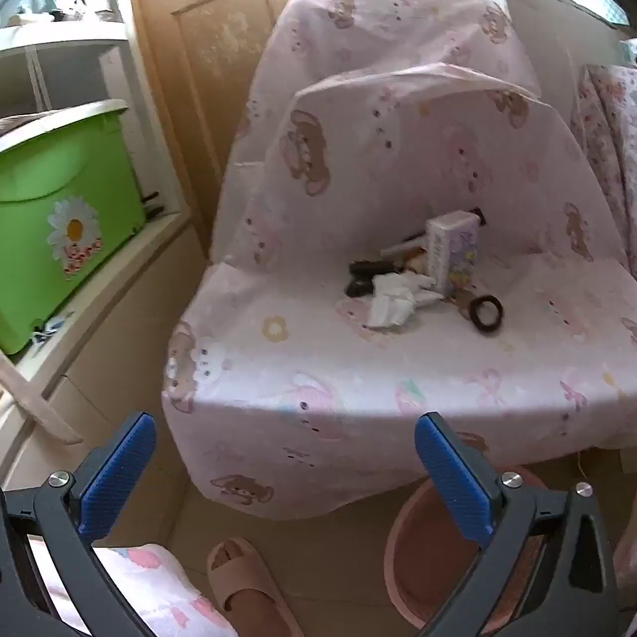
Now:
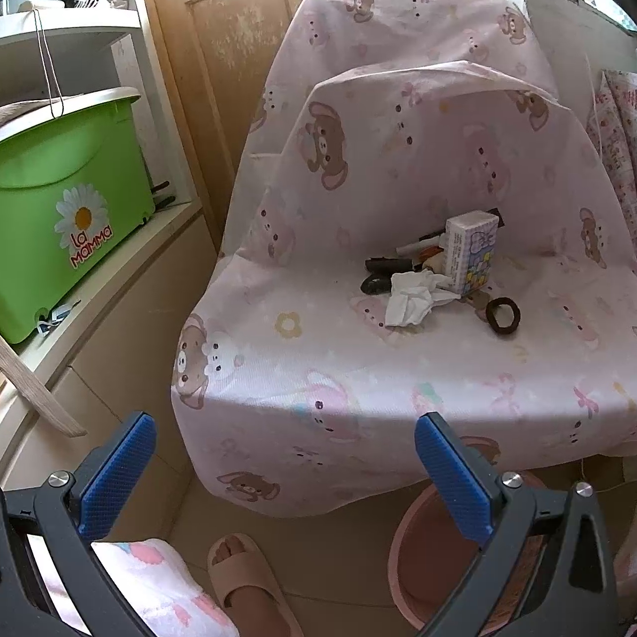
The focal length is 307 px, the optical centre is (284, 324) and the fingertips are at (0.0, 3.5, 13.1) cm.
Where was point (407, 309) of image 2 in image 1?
[390, 310]
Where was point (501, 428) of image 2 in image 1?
[487, 424]
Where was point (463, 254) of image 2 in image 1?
[444, 254]
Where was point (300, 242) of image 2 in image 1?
[286, 248]
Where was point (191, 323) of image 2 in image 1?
[179, 330]
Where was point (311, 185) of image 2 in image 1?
[295, 191]
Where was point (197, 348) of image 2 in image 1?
[186, 354]
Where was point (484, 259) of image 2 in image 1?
[465, 258]
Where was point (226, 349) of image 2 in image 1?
[214, 354]
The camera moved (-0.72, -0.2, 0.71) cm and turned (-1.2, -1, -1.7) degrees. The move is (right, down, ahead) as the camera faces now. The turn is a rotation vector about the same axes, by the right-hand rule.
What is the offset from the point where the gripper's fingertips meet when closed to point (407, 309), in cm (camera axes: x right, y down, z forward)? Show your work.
Same point in image 1: (390, 310)
Lens distortion: too large to triangulate
Depth: about 24.3 cm
Right of the camera: about 10.4 cm
Down from the camera: about -1.2 cm
From the fingertips = (right, down, depth) - fingertips = (10.4, -1.2, 24.3) - (0.0, 3.5, 13.1) = (10.4, -4.7, 11.2) cm
Between the fingers? no
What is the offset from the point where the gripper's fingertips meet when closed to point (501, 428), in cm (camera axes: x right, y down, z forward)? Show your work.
Same point in image 1: (487, 424)
Lens distortion: too large to triangulate
Depth: about 16.4 cm
Right of the camera: about 15.1 cm
Down from the camera: about 7.3 cm
From the fingertips = (right, down, depth) - fingertips = (15.1, 7.3, 16.4) - (0.0, 3.5, 13.1) = (15.1, 3.8, 3.3) cm
Between the fingers? no
